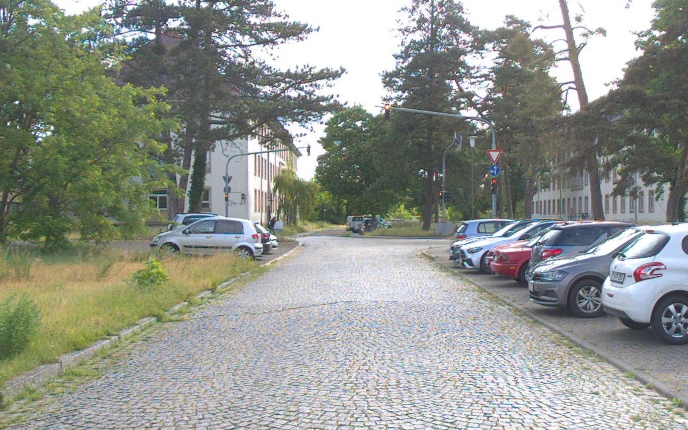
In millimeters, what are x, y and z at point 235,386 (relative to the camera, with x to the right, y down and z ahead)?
(-993, 1498, 7569)

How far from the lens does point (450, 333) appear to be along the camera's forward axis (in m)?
10.9

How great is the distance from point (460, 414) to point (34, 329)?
4719 mm

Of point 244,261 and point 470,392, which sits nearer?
point 470,392

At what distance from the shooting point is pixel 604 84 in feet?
107

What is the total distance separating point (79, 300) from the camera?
545 inches

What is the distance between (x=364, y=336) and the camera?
10.5m

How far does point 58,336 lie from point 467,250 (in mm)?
15423

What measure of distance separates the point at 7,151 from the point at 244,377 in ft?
71.3

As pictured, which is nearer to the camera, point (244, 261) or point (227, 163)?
point (244, 261)

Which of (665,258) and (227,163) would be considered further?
(227,163)

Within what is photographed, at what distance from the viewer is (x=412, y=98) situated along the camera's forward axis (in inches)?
2887

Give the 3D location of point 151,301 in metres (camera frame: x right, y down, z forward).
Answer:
(-3.17, 1.38, 13.72)

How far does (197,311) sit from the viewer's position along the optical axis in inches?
570

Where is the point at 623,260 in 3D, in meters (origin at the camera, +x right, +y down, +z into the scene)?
(3.79, 0.59, 10.89)

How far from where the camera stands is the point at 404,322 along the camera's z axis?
12.1 meters

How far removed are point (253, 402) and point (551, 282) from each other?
785 centimetres

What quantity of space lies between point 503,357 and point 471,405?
2.60 meters

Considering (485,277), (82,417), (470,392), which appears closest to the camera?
(82,417)

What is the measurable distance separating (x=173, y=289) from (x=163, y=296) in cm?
51

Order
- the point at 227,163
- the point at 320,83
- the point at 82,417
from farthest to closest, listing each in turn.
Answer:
the point at 227,163 > the point at 320,83 > the point at 82,417

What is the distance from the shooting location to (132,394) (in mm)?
7525

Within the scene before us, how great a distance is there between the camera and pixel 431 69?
71058 millimetres
